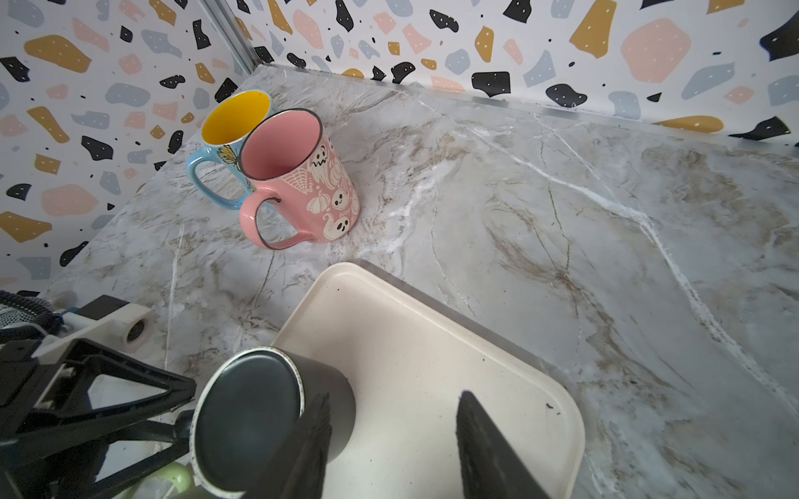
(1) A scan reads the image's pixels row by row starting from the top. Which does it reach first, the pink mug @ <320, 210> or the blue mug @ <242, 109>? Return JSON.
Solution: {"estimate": "the blue mug"}
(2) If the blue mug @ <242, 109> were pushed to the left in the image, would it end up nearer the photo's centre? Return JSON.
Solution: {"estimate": "no"}
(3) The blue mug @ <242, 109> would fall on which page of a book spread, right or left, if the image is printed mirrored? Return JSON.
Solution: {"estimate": "right"}
